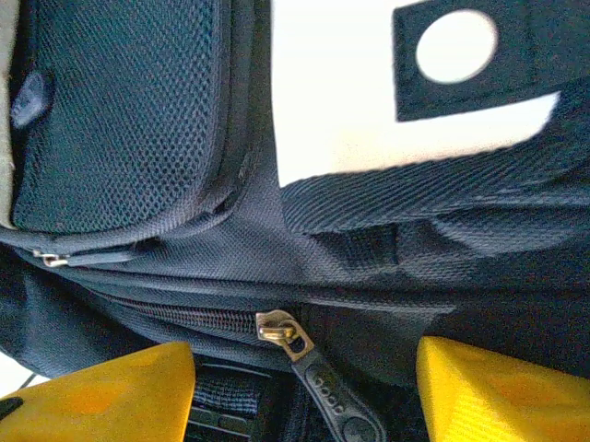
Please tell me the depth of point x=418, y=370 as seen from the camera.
4in

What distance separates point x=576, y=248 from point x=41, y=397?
4in

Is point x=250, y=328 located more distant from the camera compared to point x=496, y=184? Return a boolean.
true

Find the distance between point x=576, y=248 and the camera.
3in

